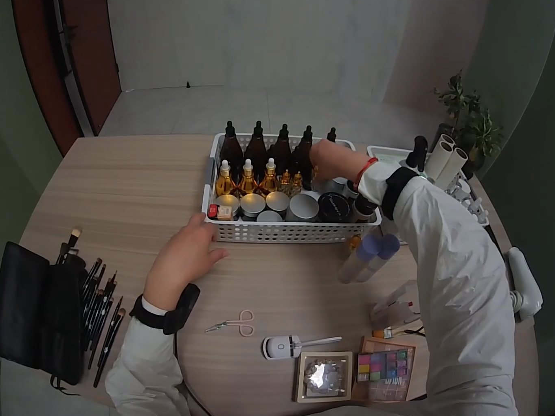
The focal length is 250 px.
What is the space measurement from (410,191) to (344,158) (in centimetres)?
12.2

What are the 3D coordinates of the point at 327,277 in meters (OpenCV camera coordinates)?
(0.095, 0.131, 0.457)

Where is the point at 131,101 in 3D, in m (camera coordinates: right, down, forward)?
(-1.397, -1.010, 1.957)

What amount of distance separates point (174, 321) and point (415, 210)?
31.4 centimetres

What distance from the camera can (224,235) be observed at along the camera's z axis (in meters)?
0.459

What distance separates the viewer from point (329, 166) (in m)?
0.380

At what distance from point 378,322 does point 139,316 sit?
1.259 ft

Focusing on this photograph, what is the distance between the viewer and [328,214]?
0.459 meters

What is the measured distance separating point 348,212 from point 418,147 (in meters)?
0.192

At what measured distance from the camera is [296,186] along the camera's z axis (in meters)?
0.527

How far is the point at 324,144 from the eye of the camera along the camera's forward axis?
40.9 cm

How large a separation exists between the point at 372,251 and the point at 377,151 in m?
0.319

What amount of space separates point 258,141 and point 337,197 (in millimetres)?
211

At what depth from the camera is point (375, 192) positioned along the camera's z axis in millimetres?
314

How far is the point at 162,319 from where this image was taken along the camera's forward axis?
0.827 feet

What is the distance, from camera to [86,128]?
1.558 metres

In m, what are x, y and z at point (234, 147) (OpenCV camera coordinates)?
(-0.095, -0.134, 0.539)

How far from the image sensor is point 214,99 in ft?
7.213
